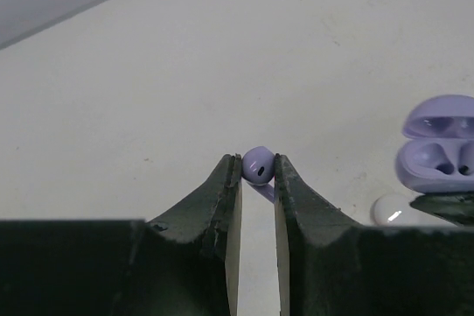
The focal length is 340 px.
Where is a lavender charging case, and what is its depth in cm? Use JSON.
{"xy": [451, 129], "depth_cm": 16.1}
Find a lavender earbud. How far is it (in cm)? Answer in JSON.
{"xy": [259, 159], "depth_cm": 14.1}
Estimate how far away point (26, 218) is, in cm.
41.0
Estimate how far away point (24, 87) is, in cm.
49.1
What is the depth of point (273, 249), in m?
0.391
